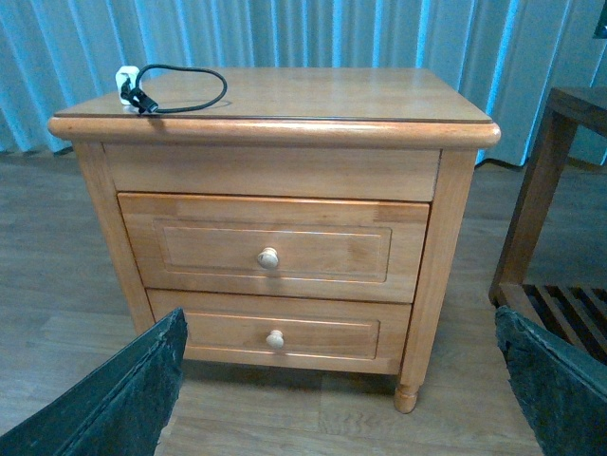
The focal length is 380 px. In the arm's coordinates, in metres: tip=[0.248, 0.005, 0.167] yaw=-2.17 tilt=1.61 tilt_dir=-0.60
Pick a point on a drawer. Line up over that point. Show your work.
Drawer: pixel (209, 248)
Going straight down, the gripper lands: below the image
Gap right in the image ≈ -0.137 m
Gap up in the image ≈ 0.346 m
Image right, in the arm's axes = (cos(yaw), sin(yaw)) = (cos(-2.17), sin(-2.17)) = (-0.564, -0.826)
Image up, in the arm's axes = (-sin(yaw), cos(yaw)) = (0.826, -0.564)
Move = gap right × image right + gap up × image up = -0.137 × (-0.564, -0.826) + 0.346 × (0.826, -0.564) = (0.363, -0.082) m
New position = tip + move = (0.248, 0.005) + (0.363, -0.082) = (0.611, -0.077) m
Distance to move = √(0.363² + (-0.082)²) = 0.372 m
Lined up before the move (within 0.02 m)? 0.372 ≥ 0.02, so no
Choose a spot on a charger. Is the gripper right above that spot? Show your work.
Charger: pixel (129, 82)
Going straight down, the gripper lands: below the image
Gap right in the image ≈ -0.198 m
Gap up in the image ≈ 0.357 m
Image right, in the arm's axes = (cos(yaw), sin(yaw)) = (cos(-2.17), sin(-2.17)) = (-0.564, -0.826)
Image up, in the arm's axes = (-sin(yaw), cos(yaw)) = (0.826, -0.564)
Move = gap right × image right + gap up × image up = -0.198 × (-0.564, -0.826) + 0.357 × (0.826, -0.564) = (0.407, -0.038) m
New position = tip + move = (0.248, 0.005) + (0.407, -0.038) = (0.655, -0.033) m
Distance to move = √(0.407² + (-0.038)²) = 0.409 m
Lined up (within 0.02 m)? 0.409 ≥ 0.02, so no
